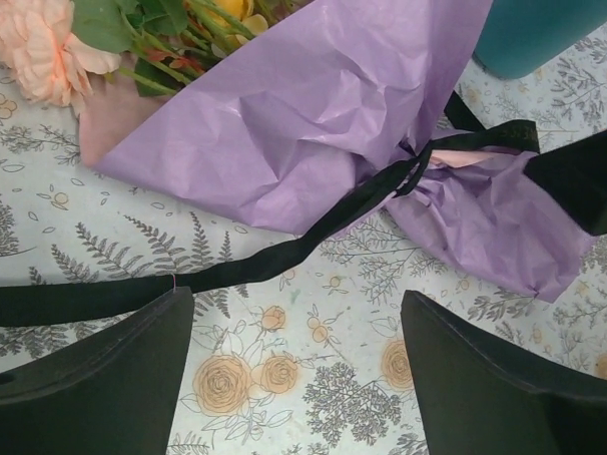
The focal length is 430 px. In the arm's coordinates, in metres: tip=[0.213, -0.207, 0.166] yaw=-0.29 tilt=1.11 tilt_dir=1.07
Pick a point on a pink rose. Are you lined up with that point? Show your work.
Pink rose: pixel (30, 40)
Where the gripper would land if lowered vertically: (207, 314)
Gap right in the image ≈ -0.112 m
Gap up in the image ≈ 0.138 m
Image right, in the arm's axes = (cos(yaw), sin(yaw)) = (cos(-0.29), sin(-0.29)) = (0.958, -0.286)
Image up, in the arm's axes = (-sin(yaw), cos(yaw)) = (0.286, 0.958)
Move = gap right * image right + gap up * image up = -0.112 * (0.958, -0.286) + 0.138 * (0.286, 0.958) = (-0.068, 0.164) m
Goal = tip + move = (0.213, -0.207) + (-0.068, 0.164) = (0.145, -0.043) m
Distance to move = sqrt((-0.068)^2 + 0.164^2) = 0.178 m
Lined up (within 0.02 m)? 0.178 >= 0.02, so no
